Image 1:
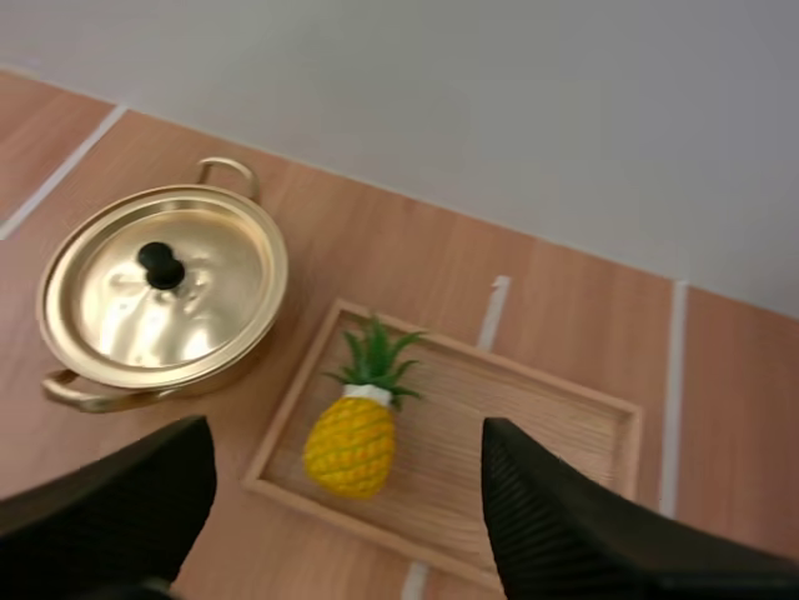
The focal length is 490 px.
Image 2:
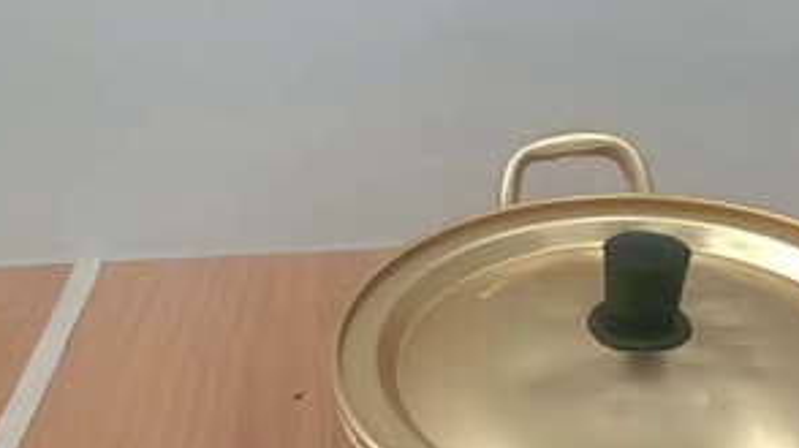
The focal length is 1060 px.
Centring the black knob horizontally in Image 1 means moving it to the right.
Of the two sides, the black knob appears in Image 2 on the right.
